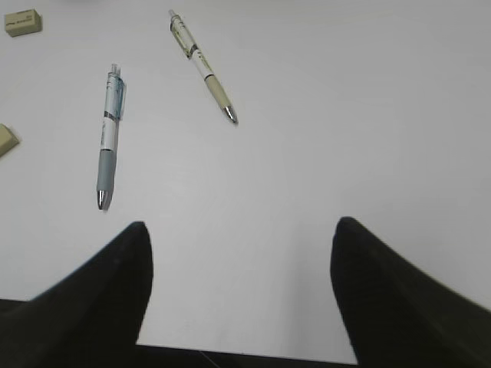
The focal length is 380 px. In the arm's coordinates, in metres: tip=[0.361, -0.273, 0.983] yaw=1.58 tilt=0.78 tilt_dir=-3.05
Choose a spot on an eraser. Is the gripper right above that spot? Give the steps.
Eraser: at (24, 22)
Spot straight below the gripper: (259, 284)
Offset right in the picture: about -0.233 m
Offset up in the picture: about 0.261 m
Picture right, in the arm's axes = (cos(yaw), sin(yaw)) = (cos(1.58), sin(1.58)) = (-0.009, 1.000)
Picture up, in the arm's axes = (-sin(yaw), cos(yaw)) = (-1.000, -0.009)
Move = offset right * picture right + offset up * picture up = -0.233 * (-0.009, 1.000) + 0.261 * (-1.000, -0.009) = (-0.259, -0.235) m
New position = tip + move = (0.361, -0.273) + (-0.259, -0.235) = (0.102, -0.508) m
Length of the move = sqrt((-0.259)^2 + (-0.235)^2) = 0.350 m
Lined up (within 0.02 m)? 0.350 >= 0.02, so no
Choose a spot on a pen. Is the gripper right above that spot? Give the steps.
Pen: at (115, 87)
Spot straight below the gripper: (259, 284)
Offset right in the picture: about -0.133 m
Offset up in the picture: about 0.184 m
Picture right, in the arm's axes = (cos(yaw), sin(yaw)) = (cos(1.58), sin(1.58)) = (-0.009, 1.000)
Picture up, in the arm's axes = (-sin(yaw), cos(yaw)) = (-1.000, -0.009)
Move = offset right * picture right + offset up * picture up = -0.133 * (-0.009, 1.000) + 0.184 * (-1.000, -0.009) = (-0.183, -0.135) m
New position = tip + move = (0.361, -0.273) + (-0.183, -0.135) = (0.178, -0.408) m
Length of the move = sqrt((-0.183)^2 + (-0.135)^2) = 0.227 m
Lined up (within 0.02 m)? 0.227 >= 0.02, so no
